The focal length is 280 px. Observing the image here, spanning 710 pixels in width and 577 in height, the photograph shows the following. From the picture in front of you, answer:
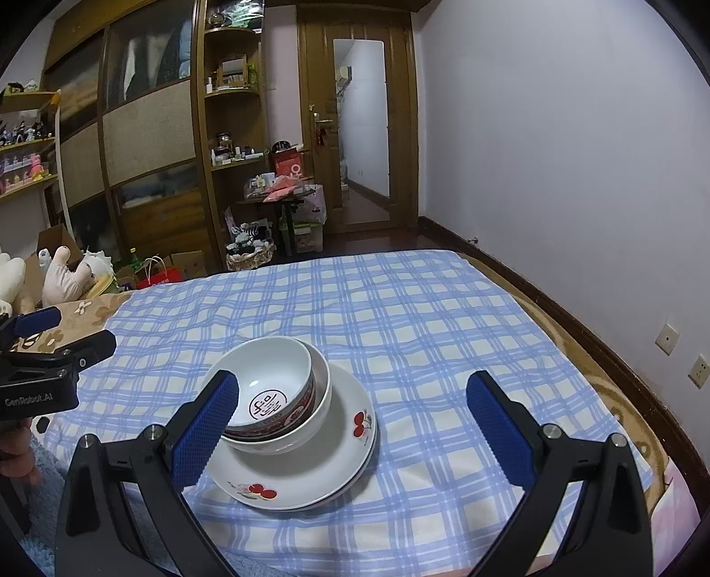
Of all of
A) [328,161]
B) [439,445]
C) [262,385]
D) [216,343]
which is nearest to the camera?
[439,445]

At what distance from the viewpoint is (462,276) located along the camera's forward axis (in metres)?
0.550

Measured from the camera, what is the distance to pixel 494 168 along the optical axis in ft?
4.301

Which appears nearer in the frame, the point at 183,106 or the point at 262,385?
the point at 262,385

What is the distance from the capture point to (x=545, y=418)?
24.0 centimetres

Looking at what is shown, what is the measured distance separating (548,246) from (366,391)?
1.201 metres

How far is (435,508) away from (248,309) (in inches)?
17.16

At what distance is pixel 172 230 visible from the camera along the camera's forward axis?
54.97 inches

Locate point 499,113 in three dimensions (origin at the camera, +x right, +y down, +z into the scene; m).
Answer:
(0.778, -0.940, 1.119)

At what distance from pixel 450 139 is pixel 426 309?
1705 mm

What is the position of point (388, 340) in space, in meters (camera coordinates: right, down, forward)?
(0.049, 0.075, 0.389)

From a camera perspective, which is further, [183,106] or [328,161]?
[328,161]

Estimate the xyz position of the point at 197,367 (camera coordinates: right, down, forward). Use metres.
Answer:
(-0.237, 0.118, 0.355)

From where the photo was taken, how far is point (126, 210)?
1246mm

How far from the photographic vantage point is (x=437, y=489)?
0.198 m

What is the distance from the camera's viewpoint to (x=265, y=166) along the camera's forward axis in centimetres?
153.2

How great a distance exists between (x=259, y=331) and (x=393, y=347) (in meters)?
0.213

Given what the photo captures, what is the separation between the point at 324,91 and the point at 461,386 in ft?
6.963

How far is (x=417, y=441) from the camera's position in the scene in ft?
0.801

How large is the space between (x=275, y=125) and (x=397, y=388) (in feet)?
6.612

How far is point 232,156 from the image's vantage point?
1393 mm

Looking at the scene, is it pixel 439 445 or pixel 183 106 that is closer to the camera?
pixel 439 445

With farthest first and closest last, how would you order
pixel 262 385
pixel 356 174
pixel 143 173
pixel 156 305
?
pixel 356 174 → pixel 143 173 → pixel 156 305 → pixel 262 385
